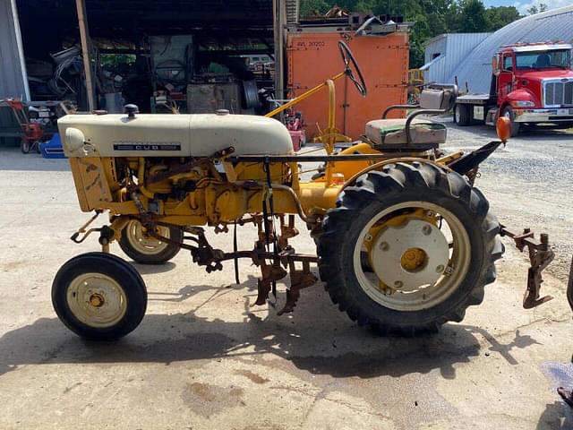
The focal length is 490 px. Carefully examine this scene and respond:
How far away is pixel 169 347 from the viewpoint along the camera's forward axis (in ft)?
10.9

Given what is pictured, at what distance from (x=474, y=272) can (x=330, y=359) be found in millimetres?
1128

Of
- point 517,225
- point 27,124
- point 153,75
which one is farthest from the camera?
point 153,75

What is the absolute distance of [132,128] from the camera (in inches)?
131

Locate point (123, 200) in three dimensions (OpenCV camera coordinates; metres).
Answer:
(-1.17, -0.11, 3.52)

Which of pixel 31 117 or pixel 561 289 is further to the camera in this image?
pixel 31 117

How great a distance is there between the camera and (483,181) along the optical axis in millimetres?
8250

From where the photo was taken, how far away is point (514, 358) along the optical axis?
124 inches

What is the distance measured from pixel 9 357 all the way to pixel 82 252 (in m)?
1.98

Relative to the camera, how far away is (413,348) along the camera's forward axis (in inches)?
130

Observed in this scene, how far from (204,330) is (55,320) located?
46.2 inches

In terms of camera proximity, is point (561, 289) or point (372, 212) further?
point (561, 289)

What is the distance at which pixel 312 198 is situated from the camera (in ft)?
12.8

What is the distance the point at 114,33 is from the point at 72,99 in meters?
6.04

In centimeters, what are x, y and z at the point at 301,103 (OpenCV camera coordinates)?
(39, -295, 1294)

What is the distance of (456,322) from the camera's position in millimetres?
3395

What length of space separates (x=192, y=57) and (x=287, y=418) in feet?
47.3

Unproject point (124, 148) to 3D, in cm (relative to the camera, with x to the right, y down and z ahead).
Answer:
(-111, -45, 334)

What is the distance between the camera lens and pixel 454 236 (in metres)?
3.38

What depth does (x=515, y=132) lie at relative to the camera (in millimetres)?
14453

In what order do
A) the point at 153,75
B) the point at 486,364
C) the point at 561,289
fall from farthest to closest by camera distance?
1. the point at 153,75
2. the point at 561,289
3. the point at 486,364

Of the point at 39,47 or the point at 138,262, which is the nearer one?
the point at 138,262

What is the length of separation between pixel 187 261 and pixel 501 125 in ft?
10.1
